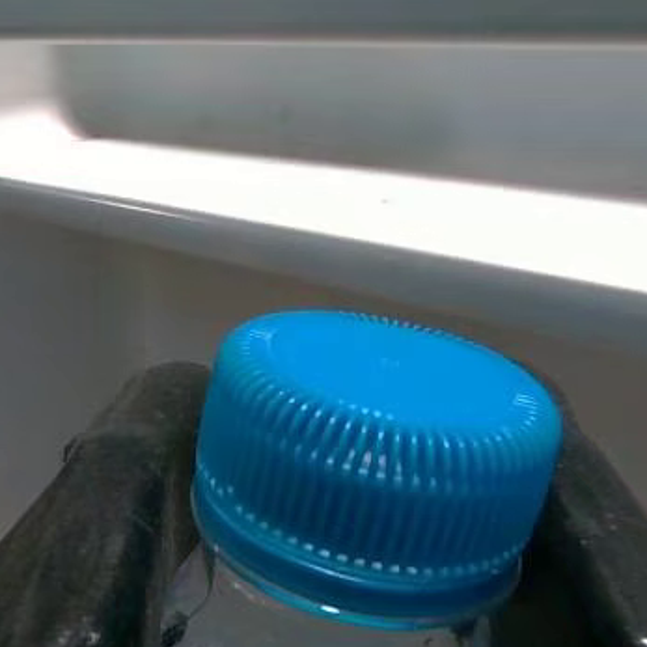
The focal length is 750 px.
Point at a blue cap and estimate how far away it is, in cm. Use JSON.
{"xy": [379, 452], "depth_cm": 5.8}
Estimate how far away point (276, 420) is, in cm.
6.2
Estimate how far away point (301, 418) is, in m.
0.061
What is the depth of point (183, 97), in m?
0.233
